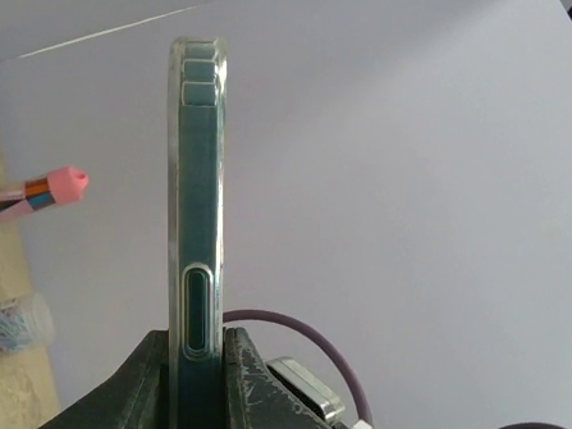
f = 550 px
The spot at pixel [239, 220] is how far from the spot at pixel [296, 163] in metres? Format: JSON
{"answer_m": 0.123}

distance camera the spot at pixel [257, 301]
Use metres. Format: JSON
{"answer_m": 0.782}

Need depth of the spot at pixel [296, 163] from the camera. Use metres. Format: JSON
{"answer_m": 0.838}

Q: distance between the spot at pixel [539, 402] and the spot at pixel [254, 150] in metres? Format: JSON
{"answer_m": 0.538}

Distance from camera to the spot at pixel [254, 150]: does it exceed 1 m? Format: JSON
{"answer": false}

Report the depth value at the spot at pixel [539, 402]. Use metres. Format: JSON
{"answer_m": 0.781}

